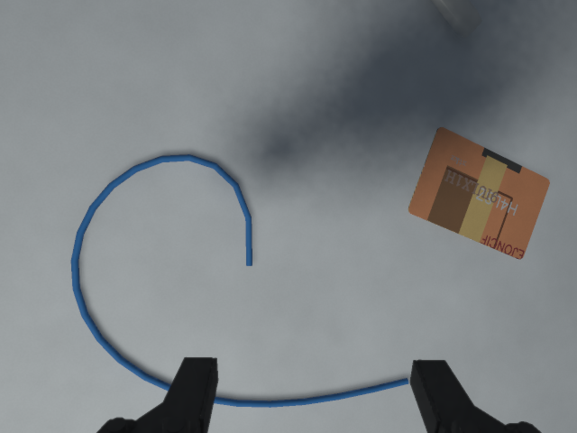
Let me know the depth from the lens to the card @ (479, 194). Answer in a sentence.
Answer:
From the viewpoint of this photo, the card @ (479, 194) is 25.9 centimeters away.
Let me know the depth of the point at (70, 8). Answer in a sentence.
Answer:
From the viewpoint of this photo, the point at (70, 8) is 20.2 centimeters away.
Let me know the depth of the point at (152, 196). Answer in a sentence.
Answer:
From the viewpoint of this photo, the point at (152, 196) is 21.6 centimeters away.
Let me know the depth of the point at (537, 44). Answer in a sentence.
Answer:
From the viewpoint of this photo, the point at (537, 44) is 26.4 centimeters away.
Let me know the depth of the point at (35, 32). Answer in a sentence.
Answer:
From the viewpoint of this photo, the point at (35, 32) is 19.9 centimeters away.
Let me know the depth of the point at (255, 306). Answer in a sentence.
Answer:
From the viewpoint of this photo, the point at (255, 306) is 23.1 centimeters away.
